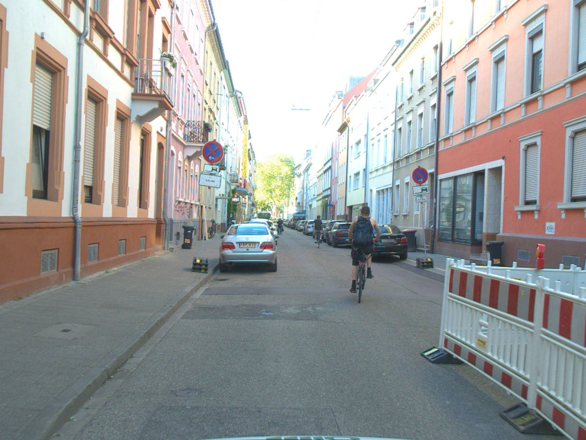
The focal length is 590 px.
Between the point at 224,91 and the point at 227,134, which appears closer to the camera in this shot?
the point at 224,91

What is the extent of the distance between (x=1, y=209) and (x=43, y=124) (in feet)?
8.10

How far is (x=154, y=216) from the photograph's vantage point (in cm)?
1957

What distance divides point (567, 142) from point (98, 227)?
40.9 feet

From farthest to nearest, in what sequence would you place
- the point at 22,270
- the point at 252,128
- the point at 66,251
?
the point at 252,128
the point at 66,251
the point at 22,270

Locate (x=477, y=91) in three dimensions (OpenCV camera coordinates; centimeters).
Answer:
(731, -486, 2358)

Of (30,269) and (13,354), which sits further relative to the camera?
(30,269)

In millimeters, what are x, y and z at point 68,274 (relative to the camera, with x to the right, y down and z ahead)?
(-4236, 969, 11092)

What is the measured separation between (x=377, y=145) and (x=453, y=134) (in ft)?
61.3

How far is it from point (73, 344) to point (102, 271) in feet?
23.6

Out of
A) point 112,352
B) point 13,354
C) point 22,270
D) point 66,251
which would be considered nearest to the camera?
point 13,354

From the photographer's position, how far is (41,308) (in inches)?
327

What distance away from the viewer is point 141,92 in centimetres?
1697

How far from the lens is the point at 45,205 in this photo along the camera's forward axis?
10073mm

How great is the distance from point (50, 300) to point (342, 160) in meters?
56.5

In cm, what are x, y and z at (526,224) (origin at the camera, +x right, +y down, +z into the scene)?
(734, 15, 1873)

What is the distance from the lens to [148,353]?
6807mm

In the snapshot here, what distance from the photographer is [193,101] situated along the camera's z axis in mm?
29145

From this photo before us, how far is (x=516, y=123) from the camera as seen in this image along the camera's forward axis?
19711 millimetres

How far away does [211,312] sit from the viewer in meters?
9.64

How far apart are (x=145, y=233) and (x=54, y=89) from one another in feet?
25.9

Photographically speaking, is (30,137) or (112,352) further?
(30,137)

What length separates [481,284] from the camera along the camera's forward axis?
6.01 m
